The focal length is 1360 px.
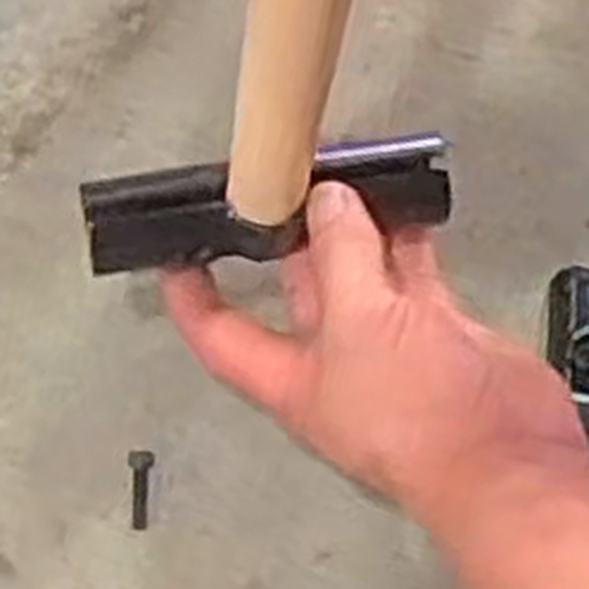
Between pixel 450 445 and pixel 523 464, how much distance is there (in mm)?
22

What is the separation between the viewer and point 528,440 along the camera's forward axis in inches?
16.50

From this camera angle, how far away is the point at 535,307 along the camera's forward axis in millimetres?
570

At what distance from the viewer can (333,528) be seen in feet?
1.768

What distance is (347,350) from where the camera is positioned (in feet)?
1.395

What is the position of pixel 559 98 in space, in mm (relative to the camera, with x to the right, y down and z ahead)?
(114, -85, 600)

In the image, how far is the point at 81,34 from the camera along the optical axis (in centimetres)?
58.9

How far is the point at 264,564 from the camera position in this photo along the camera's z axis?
1.755ft

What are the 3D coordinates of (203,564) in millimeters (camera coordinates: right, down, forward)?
(-36, 106, 533)

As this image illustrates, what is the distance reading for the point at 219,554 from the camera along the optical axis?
0.534 metres

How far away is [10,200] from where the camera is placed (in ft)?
1.866

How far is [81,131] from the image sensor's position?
1.901ft

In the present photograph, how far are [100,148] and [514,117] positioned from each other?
178 millimetres

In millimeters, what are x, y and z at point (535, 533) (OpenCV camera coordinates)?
(68, 68, 394)

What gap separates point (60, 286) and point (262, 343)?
12.3 cm
